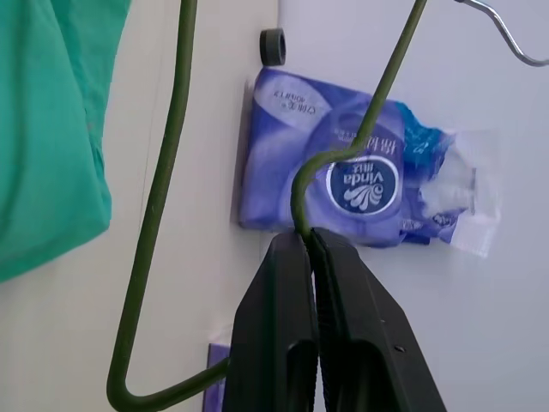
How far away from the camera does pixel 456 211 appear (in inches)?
22.33

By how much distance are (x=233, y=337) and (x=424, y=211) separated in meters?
0.58

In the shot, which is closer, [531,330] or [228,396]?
[228,396]

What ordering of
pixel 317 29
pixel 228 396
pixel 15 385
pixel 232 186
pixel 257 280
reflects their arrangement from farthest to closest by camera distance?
pixel 317 29
pixel 232 186
pixel 15 385
pixel 257 280
pixel 228 396

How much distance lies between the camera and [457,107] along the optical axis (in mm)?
622

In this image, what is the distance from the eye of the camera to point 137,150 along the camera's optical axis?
259 mm

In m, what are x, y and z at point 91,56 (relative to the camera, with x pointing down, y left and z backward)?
(-0.082, 0.098, -0.182)

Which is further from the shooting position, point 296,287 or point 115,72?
point 115,72

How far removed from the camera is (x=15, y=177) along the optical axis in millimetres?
132

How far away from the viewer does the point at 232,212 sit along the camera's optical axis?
0.50 meters

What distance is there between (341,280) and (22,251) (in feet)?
0.47

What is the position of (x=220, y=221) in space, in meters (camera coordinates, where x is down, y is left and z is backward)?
(0.021, 0.069, -0.456)

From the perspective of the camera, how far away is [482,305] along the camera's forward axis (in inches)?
22.55

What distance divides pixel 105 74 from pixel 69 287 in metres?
0.13

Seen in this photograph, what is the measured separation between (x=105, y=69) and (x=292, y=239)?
0.17 metres

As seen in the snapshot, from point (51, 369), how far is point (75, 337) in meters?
0.02

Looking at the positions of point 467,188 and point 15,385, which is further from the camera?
point 467,188

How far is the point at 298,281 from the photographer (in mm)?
71

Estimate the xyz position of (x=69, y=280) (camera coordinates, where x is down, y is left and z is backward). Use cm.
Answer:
(4.4, 12.1, -20.0)

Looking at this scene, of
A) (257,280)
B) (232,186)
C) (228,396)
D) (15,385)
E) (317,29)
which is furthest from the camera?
(317,29)

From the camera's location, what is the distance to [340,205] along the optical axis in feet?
1.64

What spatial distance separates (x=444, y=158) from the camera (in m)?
0.58

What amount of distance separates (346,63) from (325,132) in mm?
244
